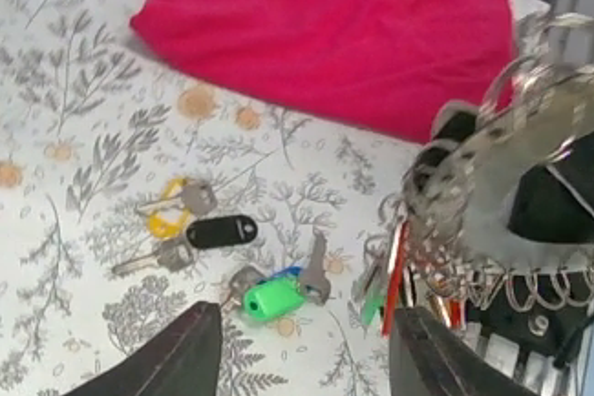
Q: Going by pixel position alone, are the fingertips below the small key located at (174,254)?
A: yes
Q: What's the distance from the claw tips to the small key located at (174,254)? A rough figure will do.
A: approximately 329 mm
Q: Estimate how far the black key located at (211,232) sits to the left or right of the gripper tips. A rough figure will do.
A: left 68 mm
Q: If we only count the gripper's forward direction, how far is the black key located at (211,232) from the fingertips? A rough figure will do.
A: approximately 224 mm
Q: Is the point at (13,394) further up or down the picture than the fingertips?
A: down
